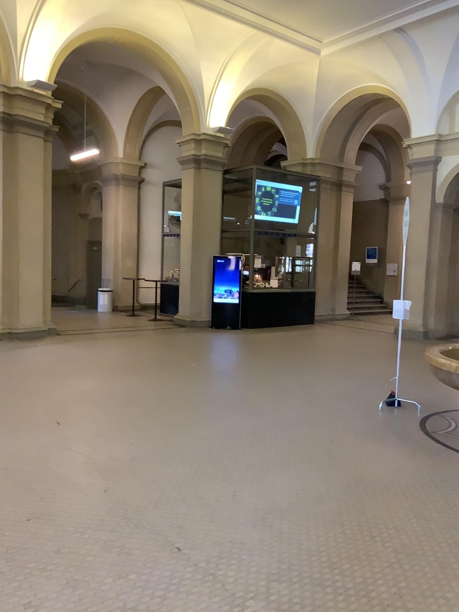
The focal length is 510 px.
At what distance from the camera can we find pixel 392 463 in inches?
167

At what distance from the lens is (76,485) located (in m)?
3.61

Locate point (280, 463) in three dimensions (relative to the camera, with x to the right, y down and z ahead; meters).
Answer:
(0.42, 1.34, 4.16)

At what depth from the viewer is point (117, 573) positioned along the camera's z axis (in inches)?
103

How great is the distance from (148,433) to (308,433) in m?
1.53

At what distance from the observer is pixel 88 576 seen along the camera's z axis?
260 cm

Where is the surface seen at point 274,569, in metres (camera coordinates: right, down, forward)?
(0.25, 1.44, 2.71)

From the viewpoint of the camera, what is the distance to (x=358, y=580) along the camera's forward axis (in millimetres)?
2643

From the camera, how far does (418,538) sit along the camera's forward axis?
122 inches

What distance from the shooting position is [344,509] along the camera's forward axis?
11.2 feet

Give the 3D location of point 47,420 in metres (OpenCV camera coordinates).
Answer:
(-1.74, 1.17, 4.92)

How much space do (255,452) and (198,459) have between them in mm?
528

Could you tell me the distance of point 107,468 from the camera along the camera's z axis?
12.8 feet

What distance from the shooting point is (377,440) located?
4.78 metres
